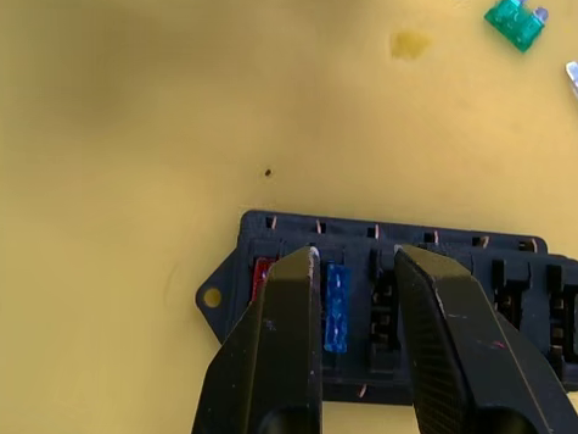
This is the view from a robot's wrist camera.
**Question:** What distance is the fuse box at (383, 311) from the camera at?
**Answer:** Roughly 115 mm.

**Question:** Estimate the real-world distance between the fuse box at (383, 311) and the spot at (376, 287).
**Answer:** Roughly 6 mm.

**Question:** How much further away from here is the spot at (376, 287) than the spot at (257, 330)?
**Answer:** Roughly 48 mm.

